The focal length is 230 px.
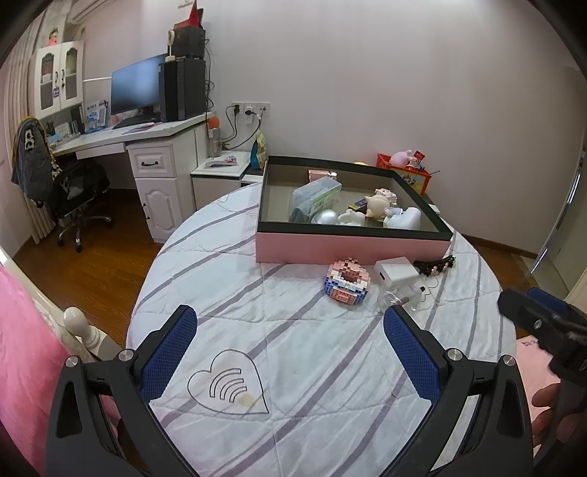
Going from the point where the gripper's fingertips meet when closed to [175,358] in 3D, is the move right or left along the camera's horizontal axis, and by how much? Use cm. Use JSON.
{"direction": "left", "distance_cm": 4.9}

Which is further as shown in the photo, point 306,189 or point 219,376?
point 306,189

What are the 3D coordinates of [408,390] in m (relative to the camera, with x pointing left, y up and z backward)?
(-0.113, -0.141, -0.156)

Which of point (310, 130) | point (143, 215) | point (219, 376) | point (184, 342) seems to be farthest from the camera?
point (143, 215)

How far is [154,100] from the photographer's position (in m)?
1.061

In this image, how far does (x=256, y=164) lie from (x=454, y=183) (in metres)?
1.475

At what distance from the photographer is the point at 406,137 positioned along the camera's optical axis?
48.65 inches

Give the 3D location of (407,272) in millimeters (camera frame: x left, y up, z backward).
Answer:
(-151, -39, -258)

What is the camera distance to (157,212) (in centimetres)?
115.6

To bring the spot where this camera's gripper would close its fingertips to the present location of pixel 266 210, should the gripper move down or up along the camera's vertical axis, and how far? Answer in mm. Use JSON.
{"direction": "up", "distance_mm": 82}

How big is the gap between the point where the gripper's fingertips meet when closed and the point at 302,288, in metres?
0.123

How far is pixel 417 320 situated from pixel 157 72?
168.2cm

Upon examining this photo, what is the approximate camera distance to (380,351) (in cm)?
19.2

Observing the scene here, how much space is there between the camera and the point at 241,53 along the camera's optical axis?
3.301ft

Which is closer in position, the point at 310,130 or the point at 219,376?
the point at 219,376

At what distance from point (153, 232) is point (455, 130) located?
2.153 metres

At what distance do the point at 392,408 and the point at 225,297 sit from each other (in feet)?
0.661

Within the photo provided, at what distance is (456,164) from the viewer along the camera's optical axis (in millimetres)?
1268

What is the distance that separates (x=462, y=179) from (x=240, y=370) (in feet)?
6.254

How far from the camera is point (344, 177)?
45.3 cm

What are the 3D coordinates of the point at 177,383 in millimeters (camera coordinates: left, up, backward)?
(96, -123, -150)

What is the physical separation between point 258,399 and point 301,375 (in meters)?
0.043

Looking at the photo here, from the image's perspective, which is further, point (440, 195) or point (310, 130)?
point (440, 195)

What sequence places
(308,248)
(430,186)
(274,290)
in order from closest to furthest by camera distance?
(274,290) < (308,248) < (430,186)

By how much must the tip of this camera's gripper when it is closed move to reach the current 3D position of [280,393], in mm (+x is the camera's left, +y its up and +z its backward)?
(6, -91, -26)

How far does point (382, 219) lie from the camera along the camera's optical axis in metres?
0.343

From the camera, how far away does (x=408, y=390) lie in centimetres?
15.6
